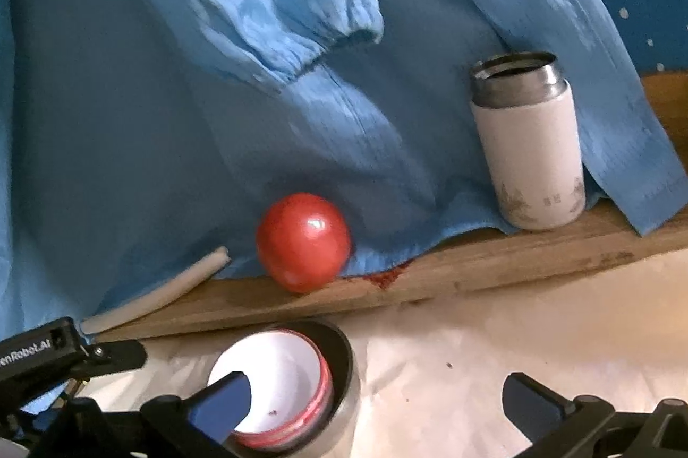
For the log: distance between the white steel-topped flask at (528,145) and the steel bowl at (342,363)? 18.5 cm.
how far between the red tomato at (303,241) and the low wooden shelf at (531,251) 15.3 cm.
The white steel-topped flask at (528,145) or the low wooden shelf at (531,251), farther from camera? The low wooden shelf.
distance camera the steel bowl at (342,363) 26.5 cm.
